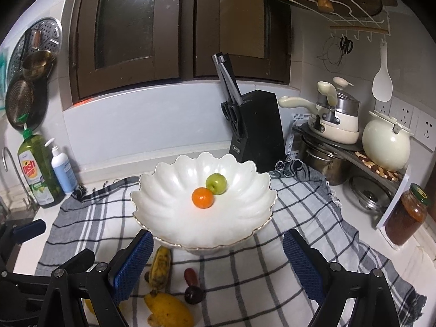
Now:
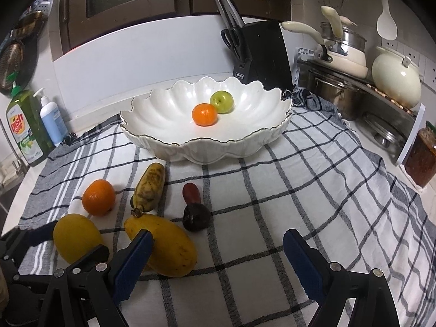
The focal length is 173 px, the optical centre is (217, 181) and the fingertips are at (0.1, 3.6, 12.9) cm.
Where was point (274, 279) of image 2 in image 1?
out of view
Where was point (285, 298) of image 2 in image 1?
out of view
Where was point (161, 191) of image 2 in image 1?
[168, 273]
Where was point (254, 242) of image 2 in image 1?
[233, 312]
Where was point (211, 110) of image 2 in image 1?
[207, 195]
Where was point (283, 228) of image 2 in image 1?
[255, 303]
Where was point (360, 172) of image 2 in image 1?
[333, 250]
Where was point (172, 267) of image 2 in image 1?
out of view
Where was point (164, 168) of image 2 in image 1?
[169, 251]
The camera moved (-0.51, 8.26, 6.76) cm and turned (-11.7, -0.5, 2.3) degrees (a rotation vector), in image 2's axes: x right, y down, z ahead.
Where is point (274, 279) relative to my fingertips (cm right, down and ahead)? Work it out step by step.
Match in image 1: out of view, so can't triangulate
Estimated depth ≈ 13.1 cm
Right of the camera ≈ 5.0 cm
Down from the camera ≈ 8.8 cm
Offset = (right, down, depth) − fingertips = (5.0, 8.8, 13.1) − (0.1, 3.6, 12.9) = (4.9, 5.2, 0.2) cm
Would closing now pinch that exact spot? no
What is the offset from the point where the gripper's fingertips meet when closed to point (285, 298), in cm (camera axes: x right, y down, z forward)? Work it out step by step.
Match in image 1: out of view, so can't triangulate
Estimated depth ≈ 11.8 cm
Right of the camera ≈ 6.0 cm
Down from the camera ≈ 10.2 cm
Offset = (right, down, depth) − fingertips = (6.0, 10.2, 11.8) − (0.1, 3.6, 12.9) = (5.9, 6.6, -1.1) cm
Would closing now pinch that exact spot? no
